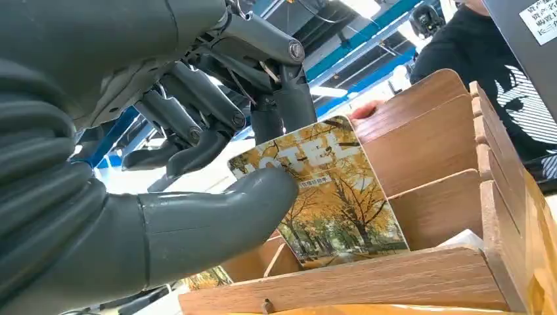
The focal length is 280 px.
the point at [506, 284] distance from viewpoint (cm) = 6.8
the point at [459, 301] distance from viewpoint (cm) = 7.6
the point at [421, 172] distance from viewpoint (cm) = 17.0
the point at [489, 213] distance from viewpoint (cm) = 7.6
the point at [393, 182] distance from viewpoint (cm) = 18.1
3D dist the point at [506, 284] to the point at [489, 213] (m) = 0.018
